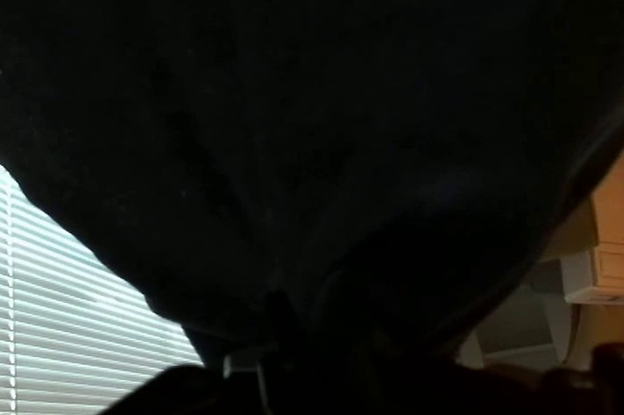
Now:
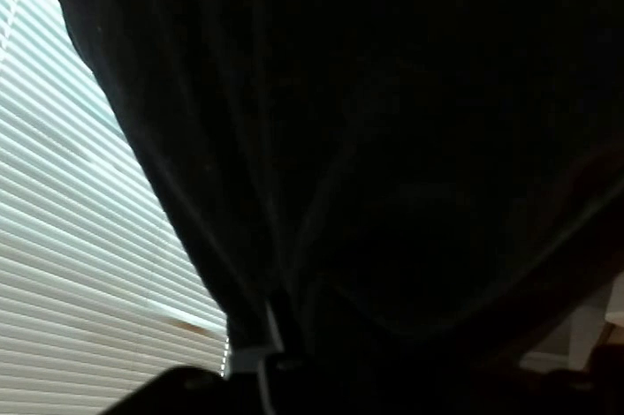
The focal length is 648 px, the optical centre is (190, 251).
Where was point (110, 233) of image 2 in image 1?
[128, 356]
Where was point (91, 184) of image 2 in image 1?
[102, 320]
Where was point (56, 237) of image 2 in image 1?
[88, 373]
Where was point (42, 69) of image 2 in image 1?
[42, 240]
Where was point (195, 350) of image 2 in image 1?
out of view
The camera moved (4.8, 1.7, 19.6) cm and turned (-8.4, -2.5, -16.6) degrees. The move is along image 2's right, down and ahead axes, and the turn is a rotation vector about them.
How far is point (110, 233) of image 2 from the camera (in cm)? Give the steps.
Match in image 1: (128, 356)
Lens distortion: small
With the camera's turn undone = (128, 356) rotated by (8.4, 2.5, 16.6) degrees = (143, 244)
Parallax in x = 143 − 110 = 33 px
Pixels from centre = 143 − 190 = -47 px
Depth = (focal length × move right − pixels from centre × move ahead) / parallax = (648 × 4.8 − (-47) × 19.6) / 33 = (3110.4 − (-921.2)) / 33 = 4031.6 / 33 = 122.2 cm
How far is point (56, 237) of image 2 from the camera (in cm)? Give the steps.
Match in image 1: (88, 373)
Lens distortion: small
With the camera's turn undone = (88, 373) rotated by (8.4, 2.5, 16.6) degrees = (101, 248)
Parallax in x = 101 − 56 = 45 px
Pixels from centre = 101 − 190 = -89 px
Depth = (focal length × move right − pixels from centre × move ahead) / parallax = (648 × 4.8 − (-89) × 19.6) / 45 = (3110.4 − (-1744.4)) / 45 = 4854.8 / 45 = 107.9 cm
